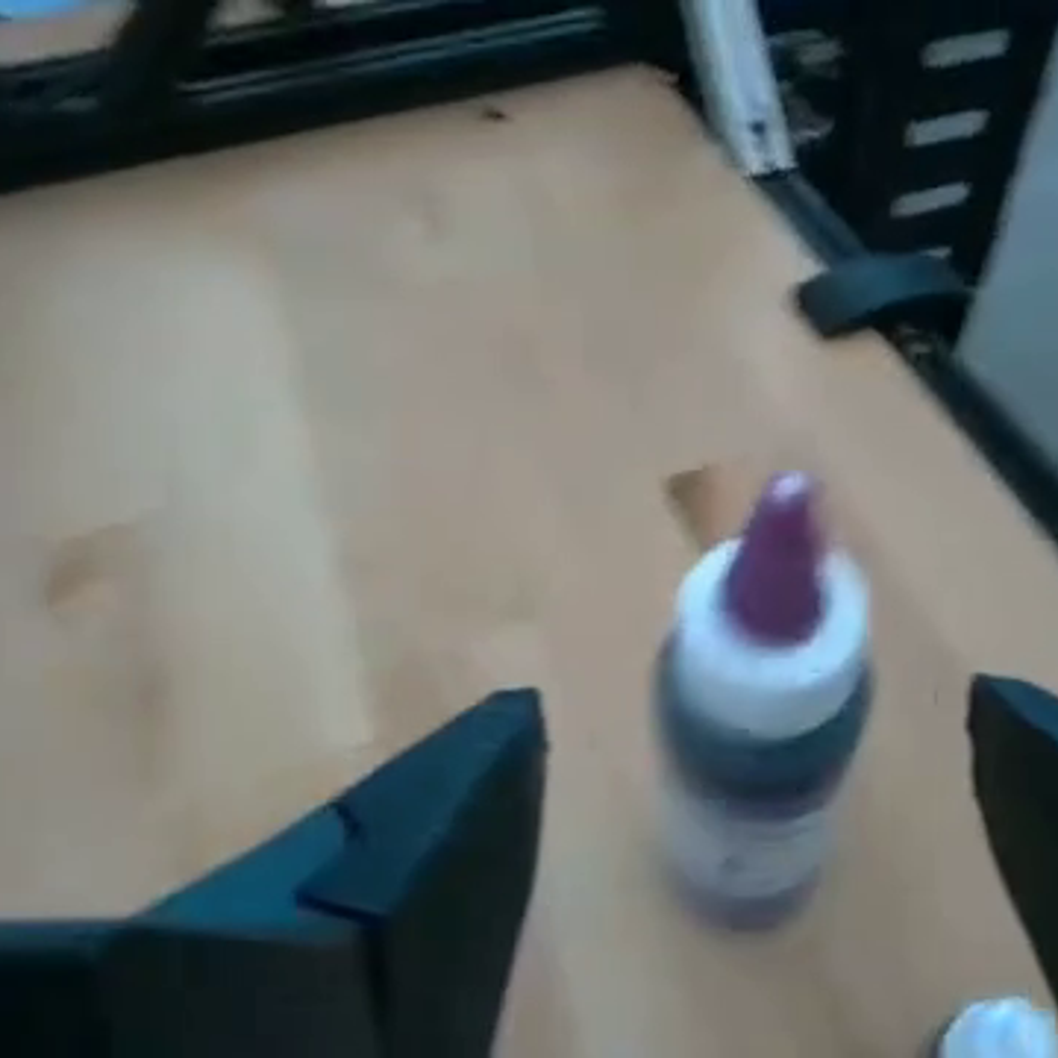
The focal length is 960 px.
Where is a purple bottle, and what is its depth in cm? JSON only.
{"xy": [762, 671], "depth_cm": 13.5}
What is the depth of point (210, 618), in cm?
25.7
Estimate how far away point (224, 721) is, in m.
0.237
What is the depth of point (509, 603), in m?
0.258
